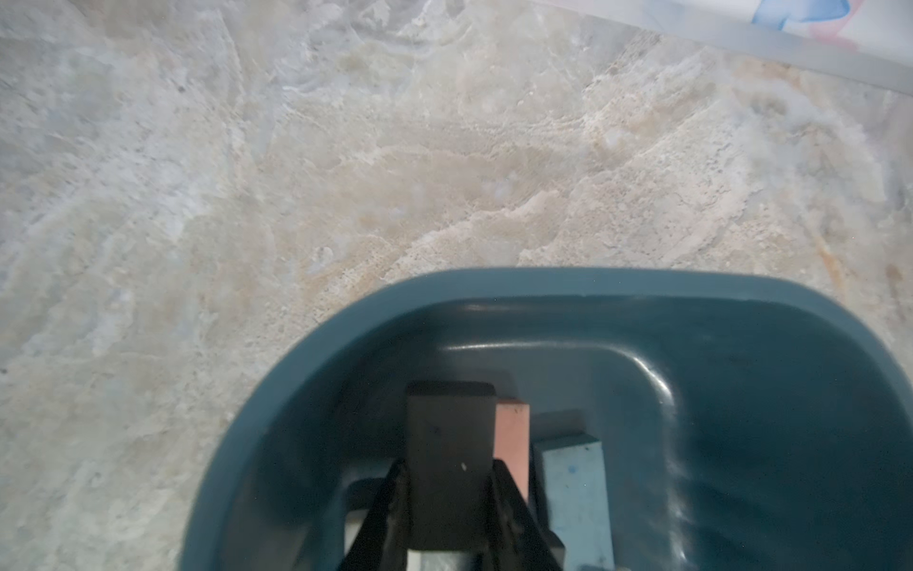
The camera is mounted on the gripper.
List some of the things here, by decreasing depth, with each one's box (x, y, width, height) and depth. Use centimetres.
1. light blue block: [534, 434, 81, 137], 11.6 cm
2. pink block: [494, 399, 36, 102], 11.2 cm

